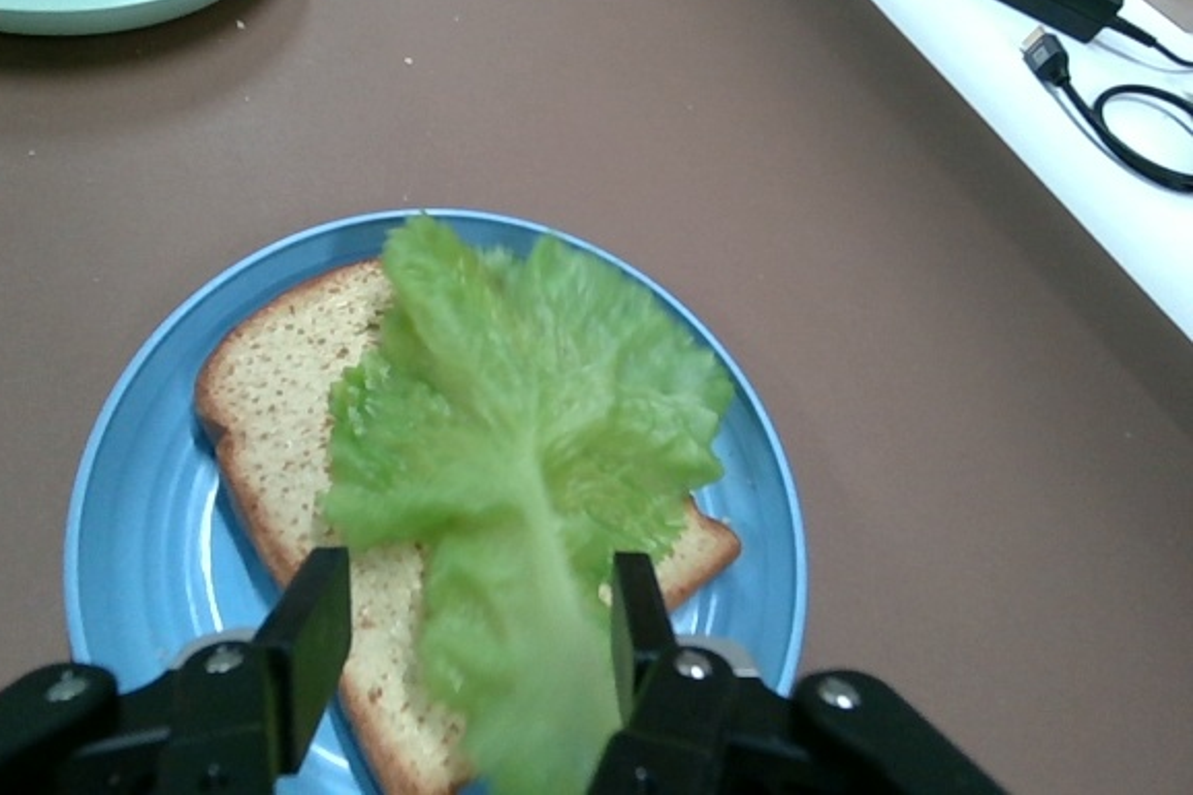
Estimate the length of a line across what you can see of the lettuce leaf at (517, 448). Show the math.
Actual span ≈ 13.5 cm
Edge pixels: (420, 693), (594, 257)
Apparent span = √((594 − 420)² + (693 − 257)²) = 469 px
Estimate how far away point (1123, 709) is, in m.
0.252
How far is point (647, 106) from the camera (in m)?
0.364
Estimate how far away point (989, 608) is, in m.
0.262
